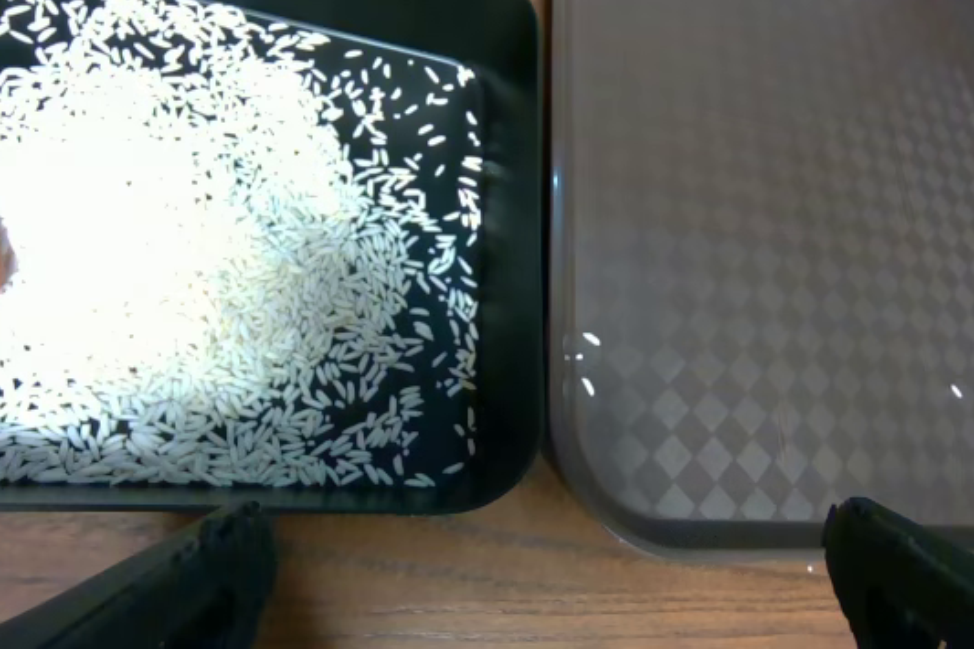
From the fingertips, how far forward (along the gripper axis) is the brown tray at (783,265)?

18.0cm

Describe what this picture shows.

Two trays sit side by side on a wooden surface, a black one holding many white rice-like grains and a brownish-grey one that is nearly empty, with dark gripper fingers at the bottom corners.

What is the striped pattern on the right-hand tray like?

It isn't striped; it has a diamond checker pattern.

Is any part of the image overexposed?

Yes, the left side is washed out by very bright light.

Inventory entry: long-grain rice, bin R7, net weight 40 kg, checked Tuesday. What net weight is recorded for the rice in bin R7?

40 kg

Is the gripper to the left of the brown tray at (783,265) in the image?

yes

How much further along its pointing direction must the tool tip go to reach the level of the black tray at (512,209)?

13.9cm

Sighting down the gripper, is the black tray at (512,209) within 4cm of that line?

yes

